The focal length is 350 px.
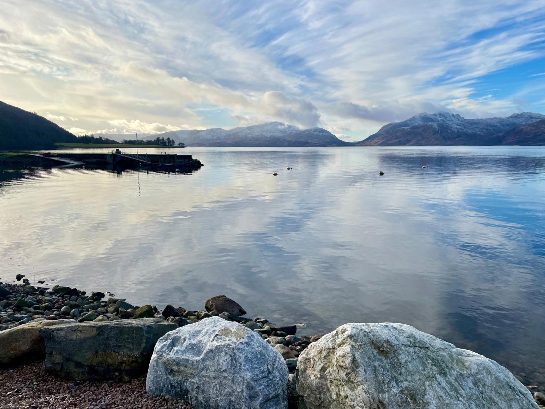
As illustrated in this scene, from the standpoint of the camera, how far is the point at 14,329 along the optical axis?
8461 millimetres

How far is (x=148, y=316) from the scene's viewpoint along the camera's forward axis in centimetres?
1187

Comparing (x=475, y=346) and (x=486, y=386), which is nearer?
(x=486, y=386)

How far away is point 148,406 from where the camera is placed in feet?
21.1

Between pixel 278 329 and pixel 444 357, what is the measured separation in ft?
25.3

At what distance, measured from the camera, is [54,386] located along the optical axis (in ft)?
24.0

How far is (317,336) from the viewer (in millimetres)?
12125

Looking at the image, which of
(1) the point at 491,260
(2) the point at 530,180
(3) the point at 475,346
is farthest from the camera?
(2) the point at 530,180

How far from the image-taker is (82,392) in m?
7.11

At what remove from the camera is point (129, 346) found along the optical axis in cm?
764

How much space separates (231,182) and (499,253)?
155ft

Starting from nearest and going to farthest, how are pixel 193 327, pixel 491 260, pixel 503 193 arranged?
pixel 193 327
pixel 491 260
pixel 503 193

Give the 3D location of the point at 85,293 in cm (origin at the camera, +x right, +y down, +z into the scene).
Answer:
(-858, 409, 1588)

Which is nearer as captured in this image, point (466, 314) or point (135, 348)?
point (135, 348)

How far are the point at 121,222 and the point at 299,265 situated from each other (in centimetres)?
1797

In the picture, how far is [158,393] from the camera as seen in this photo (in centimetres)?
674

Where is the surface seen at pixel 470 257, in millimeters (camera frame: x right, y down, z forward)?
(11366, 3054, 19781)

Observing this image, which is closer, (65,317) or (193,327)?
(193,327)

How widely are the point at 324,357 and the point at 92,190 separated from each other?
5315cm

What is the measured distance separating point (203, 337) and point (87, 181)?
6825 cm

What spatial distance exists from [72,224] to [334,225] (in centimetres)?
2164

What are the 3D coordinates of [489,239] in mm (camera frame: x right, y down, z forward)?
(14677, 2392, 23391)

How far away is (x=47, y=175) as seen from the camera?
7675 centimetres
